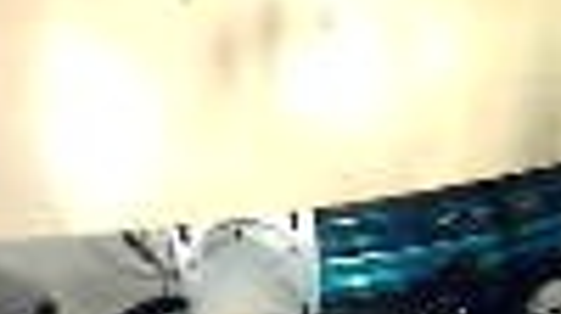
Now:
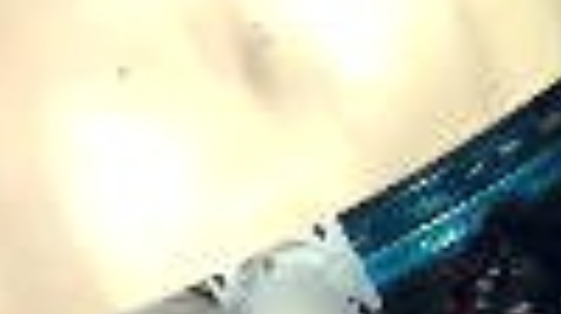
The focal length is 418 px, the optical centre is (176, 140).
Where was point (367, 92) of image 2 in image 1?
[377, 110]
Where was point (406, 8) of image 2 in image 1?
[438, 51]
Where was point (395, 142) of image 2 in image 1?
[382, 165]
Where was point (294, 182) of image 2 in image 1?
[277, 165]
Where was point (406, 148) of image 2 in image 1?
[390, 174]
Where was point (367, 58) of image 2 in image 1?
[388, 80]
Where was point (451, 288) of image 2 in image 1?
out of view
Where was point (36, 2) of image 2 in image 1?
out of view
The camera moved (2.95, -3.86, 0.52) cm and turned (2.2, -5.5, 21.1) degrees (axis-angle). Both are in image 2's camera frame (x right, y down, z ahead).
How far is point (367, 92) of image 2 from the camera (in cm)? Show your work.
In image 1: (377, 110)
Lens distortion: too large to triangulate
Depth by eye ~ 29.7 cm
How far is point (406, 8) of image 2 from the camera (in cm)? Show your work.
In image 1: (438, 51)
Lens distortion: too large to triangulate
Depth by eye ~ 27.7 cm
